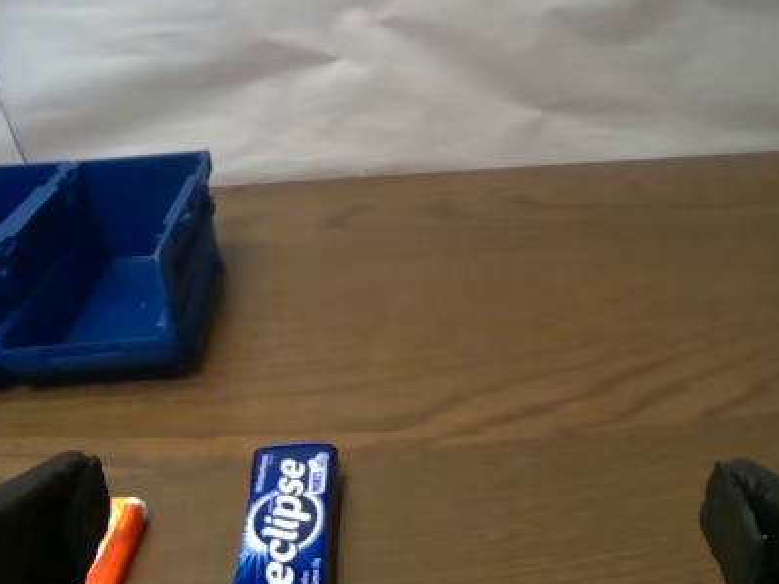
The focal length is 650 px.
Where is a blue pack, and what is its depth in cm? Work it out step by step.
Location: (286, 571)
Edge pixels: (244, 523), (337, 528)
Apparent size = √((337 − 244)² + (528 − 523)²) = 93 px
True size ≈ 3.8 cm
Depth = focal length × true size ÷ apparent size = 650 × 3.8 ÷ 93 = 26.6 cm
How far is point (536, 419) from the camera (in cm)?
33.9
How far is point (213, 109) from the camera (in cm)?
55.5
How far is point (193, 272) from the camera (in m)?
0.40
